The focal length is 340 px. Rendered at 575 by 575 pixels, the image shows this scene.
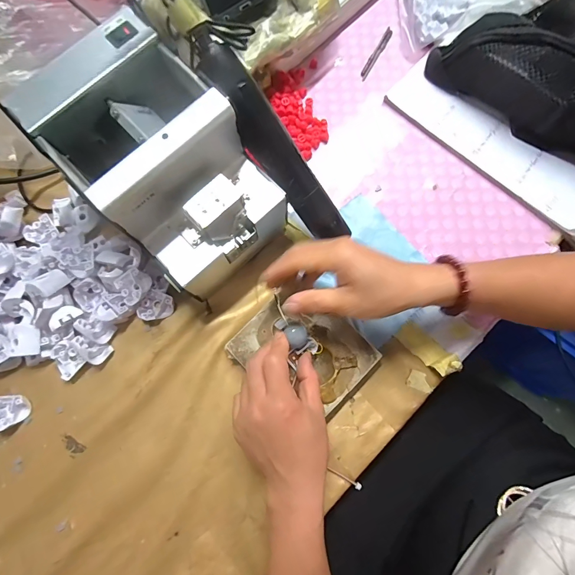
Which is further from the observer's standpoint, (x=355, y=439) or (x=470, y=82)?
(x=470, y=82)

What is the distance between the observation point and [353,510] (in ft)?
1.329

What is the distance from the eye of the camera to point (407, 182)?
1.309 ft

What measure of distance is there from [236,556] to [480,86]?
1.850 feet

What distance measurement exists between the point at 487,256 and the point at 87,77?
1.343 feet

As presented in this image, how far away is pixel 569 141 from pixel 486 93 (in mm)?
104

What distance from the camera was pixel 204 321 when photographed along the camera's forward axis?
36.3 cm

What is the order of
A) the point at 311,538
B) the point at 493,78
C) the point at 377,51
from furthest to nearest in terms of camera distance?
the point at 377,51 → the point at 493,78 → the point at 311,538

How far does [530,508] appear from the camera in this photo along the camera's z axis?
0.766 feet

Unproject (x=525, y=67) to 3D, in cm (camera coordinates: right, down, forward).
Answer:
(24.8, -22.9, 35.9)

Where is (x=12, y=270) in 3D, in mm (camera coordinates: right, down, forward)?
(-283, -17, 355)

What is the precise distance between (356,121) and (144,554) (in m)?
0.512

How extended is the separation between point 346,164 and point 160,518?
0.420m

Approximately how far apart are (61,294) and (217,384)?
0.181 m

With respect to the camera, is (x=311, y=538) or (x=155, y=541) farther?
(x=155, y=541)

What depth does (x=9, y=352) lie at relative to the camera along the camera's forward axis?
34.0cm

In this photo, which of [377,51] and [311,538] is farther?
[377,51]

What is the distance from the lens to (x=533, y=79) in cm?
35.9

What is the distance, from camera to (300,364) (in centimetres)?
31.4

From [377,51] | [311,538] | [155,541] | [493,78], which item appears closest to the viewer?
[311,538]

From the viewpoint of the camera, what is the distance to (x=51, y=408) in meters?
0.357

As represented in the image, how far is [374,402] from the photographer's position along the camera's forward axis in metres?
0.350

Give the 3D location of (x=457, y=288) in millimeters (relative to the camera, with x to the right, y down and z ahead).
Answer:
(131, 1, 264)
